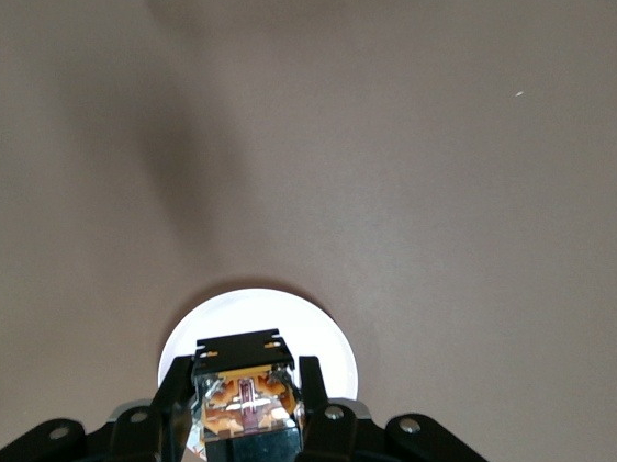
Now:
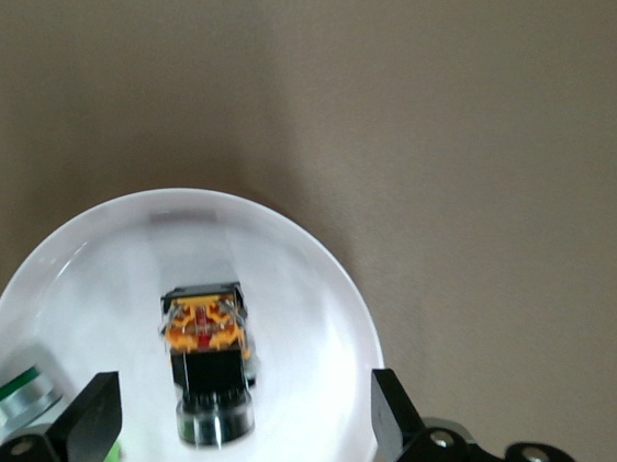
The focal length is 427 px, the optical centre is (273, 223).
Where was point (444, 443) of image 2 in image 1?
on the gripper
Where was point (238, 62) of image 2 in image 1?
[263, 217]
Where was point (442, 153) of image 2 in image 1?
[375, 249]
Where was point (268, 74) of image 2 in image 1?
[279, 221]
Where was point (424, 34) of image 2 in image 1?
[359, 190]
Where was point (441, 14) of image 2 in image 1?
[367, 178]
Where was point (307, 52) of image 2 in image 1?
[299, 207]
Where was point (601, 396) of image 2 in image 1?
[471, 360]
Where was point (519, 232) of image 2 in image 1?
[420, 284]
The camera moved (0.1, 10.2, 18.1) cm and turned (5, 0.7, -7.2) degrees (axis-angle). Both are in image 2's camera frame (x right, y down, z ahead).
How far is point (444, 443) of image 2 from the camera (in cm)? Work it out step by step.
Match in image 1: it moves with the camera, so can't triangulate
Depth ≈ 10.1 cm
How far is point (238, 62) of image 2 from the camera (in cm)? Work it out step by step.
Match in image 1: (263, 217)
Lens distortion: small
Corrected for the turn = (263, 217) rotated by (-5, -0.7, 7.2) degrees = (256, 253)
Parallax in y = 253 - 62 = 191 px
Pixels from centre = 253 - 223 = 30 px
Depth = (focal length × move down - pixels from centre × move ahead) / parallax = (427 × 10.2 - 30 × 18.1) / 191 = (4355.4 - 543) / 191 = 3812.4 / 191 = 20.0 cm
